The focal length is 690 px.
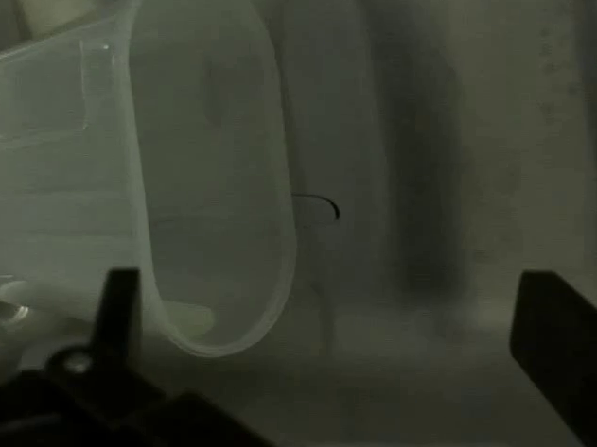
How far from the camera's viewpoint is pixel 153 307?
299 millimetres

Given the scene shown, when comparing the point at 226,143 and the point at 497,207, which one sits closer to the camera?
the point at 497,207

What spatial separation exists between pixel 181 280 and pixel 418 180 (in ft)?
0.418

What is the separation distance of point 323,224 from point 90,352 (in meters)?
0.228

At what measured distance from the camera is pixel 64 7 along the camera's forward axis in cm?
40.6

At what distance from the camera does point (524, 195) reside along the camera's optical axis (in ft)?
0.912

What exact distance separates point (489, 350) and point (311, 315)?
0.088 metres

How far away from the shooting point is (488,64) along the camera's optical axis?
0.275 metres

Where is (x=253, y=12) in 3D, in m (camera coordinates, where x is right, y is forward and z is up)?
(-0.022, 0.328, 0.100)

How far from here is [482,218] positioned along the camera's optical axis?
0.951 feet

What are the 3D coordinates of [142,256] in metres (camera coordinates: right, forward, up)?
(-0.067, 0.292, -0.014)

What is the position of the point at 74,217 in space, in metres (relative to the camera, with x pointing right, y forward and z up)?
(-0.109, 0.326, 0.003)

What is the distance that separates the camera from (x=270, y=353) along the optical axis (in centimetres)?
34.9

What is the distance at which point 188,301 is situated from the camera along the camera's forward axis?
339 millimetres

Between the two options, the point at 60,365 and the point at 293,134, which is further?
the point at 293,134

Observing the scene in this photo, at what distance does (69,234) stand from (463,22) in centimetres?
20.1

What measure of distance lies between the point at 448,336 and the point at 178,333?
0.387 ft

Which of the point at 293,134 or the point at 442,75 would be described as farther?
the point at 293,134

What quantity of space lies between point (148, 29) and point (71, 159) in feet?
0.231

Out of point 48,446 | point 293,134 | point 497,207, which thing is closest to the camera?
point 48,446

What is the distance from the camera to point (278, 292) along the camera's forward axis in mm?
349

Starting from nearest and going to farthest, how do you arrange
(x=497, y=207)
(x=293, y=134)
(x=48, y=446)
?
(x=48, y=446), (x=497, y=207), (x=293, y=134)

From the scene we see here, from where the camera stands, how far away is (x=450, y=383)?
0.293 m
